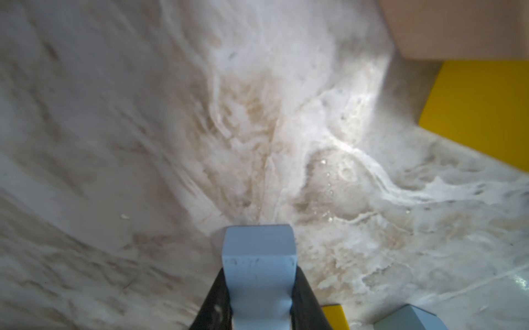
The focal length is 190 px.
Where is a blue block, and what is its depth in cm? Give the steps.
Position in the image: (259, 256)
Endpoints: (225, 279), (295, 277)
Size in pixels = √((295 − 225)² + (279 − 277)²) = 70 px
Physical size ≈ 2.7 cm
Distance from the camera = focal length × physical size / size in pixels = 190 × 2.7 / 70 = 7.3 cm
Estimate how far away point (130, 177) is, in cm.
6.9
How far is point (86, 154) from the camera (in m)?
0.065
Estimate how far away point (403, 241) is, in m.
0.088
